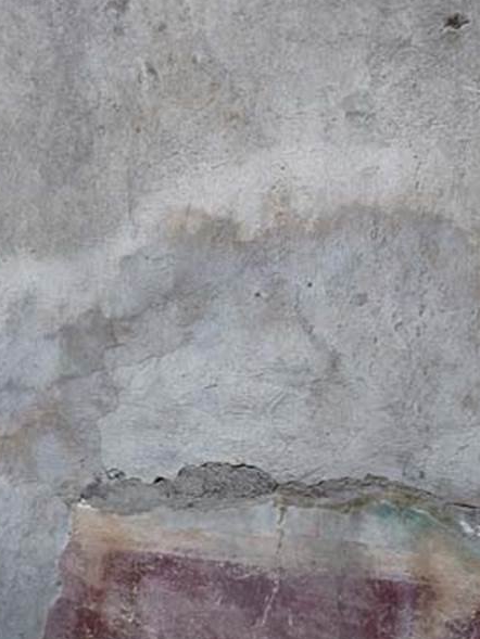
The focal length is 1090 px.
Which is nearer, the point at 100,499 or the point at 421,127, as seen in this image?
the point at 421,127

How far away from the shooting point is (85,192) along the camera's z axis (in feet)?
6.73

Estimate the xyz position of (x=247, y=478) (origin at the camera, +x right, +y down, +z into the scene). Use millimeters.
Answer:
(13, 304, 2068)

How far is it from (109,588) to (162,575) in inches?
5.0

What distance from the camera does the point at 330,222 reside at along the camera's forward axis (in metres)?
1.92

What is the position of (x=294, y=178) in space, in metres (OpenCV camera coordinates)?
(0.10, -0.25, 1.92)

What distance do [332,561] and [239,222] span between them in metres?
0.65

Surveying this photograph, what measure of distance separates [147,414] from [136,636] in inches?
18.2

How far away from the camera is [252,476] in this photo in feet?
6.77

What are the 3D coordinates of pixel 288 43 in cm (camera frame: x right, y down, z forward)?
(8, -47, 189)

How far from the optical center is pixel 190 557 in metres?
2.11

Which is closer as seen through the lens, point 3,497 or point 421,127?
point 421,127

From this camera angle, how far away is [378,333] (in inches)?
76.1

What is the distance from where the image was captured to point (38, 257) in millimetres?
2109

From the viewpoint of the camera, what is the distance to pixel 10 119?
208cm

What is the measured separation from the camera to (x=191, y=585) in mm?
2120

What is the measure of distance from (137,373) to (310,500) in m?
0.41

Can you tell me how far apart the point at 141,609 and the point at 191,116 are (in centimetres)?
97

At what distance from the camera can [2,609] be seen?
7.54ft

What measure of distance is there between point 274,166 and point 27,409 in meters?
0.71
